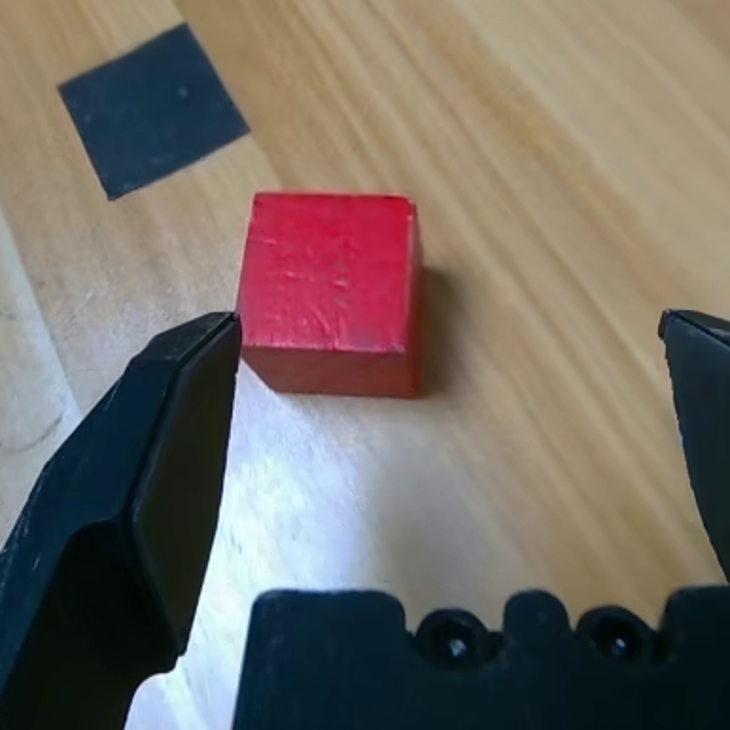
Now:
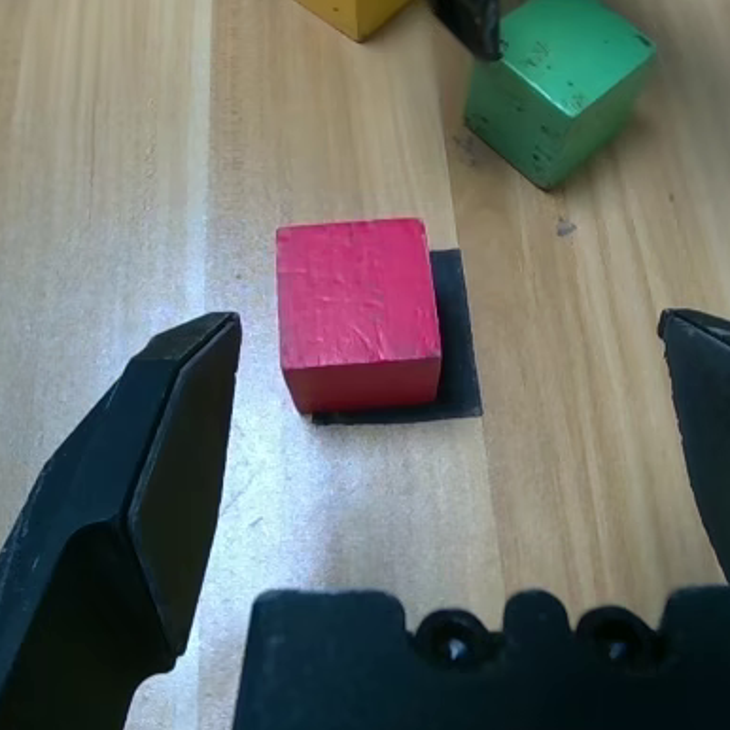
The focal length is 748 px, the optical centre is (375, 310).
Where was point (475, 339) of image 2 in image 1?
[223, 79]
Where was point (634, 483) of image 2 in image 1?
[394, 123]
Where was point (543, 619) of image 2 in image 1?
on the gripper
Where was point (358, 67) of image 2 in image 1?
out of view
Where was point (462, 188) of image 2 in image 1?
out of view
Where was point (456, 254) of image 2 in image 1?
[183, 25]
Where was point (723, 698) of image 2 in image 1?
on the gripper
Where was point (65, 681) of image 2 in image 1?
on the gripper
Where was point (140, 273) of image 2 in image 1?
out of view
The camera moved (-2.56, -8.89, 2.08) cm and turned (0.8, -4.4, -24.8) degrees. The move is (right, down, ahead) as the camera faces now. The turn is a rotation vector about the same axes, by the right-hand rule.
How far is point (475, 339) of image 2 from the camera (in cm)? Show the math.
Match in image 1: (223, 79)
Lens distortion: small
With the camera's turn undone = (223, 79) rotated by (-0.8, 4.4, 24.8) degrees = (388, 62)
Shift in y = 62 - 339 = -277 px
Pixels from centre = 62 - 310 = -248 px
Depth = (focal length * move down - pixels from centre * move ahead) / shift = (748 * (-8.89) - (-248) * 2.08) / (-277) = (-6649.72 - (-515.84)) / (-277) = -6133.88 / (-277) = 22.1 cm
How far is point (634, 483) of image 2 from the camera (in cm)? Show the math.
Match in image 1: (394, 123)
Lens distortion: small
With the camera's turn undone = (394, 123) rotated by (-0.8, 4.4, 24.8) degrees = (525, 170)
Shift in y = 170 - 483 = -313 px
Pixels from centre = 170 - 310 = -140 px
Depth = (focal length * move down - pixels from centre * move ahead) / shift = (748 * (-8.89) - (-140) * 2.08) / (-313) = (-6649.72 - (-291.2)) / (-313) = -6358.52 / (-313) = 20.3 cm
